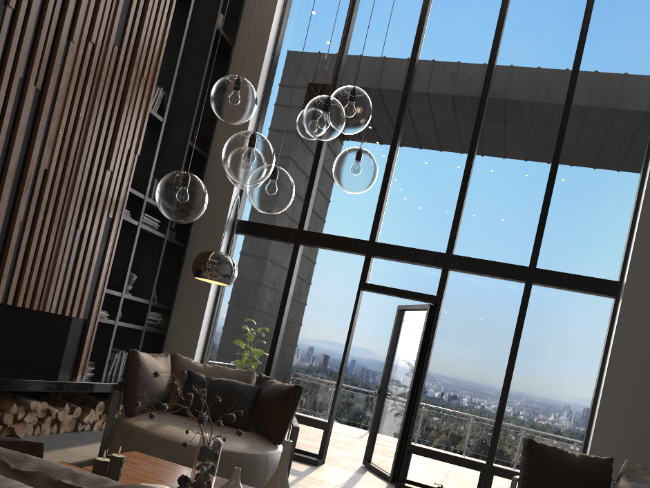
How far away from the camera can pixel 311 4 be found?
25.6ft

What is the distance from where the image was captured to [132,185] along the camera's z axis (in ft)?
21.1

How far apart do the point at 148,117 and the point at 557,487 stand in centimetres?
485

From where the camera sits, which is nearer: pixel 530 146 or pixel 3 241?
pixel 3 241

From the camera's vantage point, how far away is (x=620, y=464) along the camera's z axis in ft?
17.6

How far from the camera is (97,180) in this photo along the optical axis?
5.41 meters

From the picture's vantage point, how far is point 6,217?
4.55 m

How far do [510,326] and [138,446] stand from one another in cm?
393

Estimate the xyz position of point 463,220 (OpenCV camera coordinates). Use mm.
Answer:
(1488, -238, 6636)

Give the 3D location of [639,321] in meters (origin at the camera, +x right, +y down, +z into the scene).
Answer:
(2.96, 0.73, 5.64)

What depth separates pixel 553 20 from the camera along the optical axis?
6899 millimetres

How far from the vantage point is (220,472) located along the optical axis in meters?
4.00

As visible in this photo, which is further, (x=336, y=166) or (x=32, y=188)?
(x=32, y=188)

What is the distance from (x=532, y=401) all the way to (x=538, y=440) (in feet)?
1.31

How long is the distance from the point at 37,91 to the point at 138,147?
48.7 inches

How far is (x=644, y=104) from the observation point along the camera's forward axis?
6408 mm

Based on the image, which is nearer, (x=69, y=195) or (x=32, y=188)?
(x=32, y=188)

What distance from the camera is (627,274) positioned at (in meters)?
5.78

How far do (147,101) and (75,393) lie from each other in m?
2.94

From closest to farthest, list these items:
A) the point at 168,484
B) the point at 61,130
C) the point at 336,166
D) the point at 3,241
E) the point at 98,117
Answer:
the point at 168,484 → the point at 336,166 → the point at 3,241 → the point at 61,130 → the point at 98,117

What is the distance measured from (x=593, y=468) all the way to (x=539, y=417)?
1402 mm

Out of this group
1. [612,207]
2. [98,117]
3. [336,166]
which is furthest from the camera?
[612,207]

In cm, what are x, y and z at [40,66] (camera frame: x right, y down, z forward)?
(-210, -129, 473)
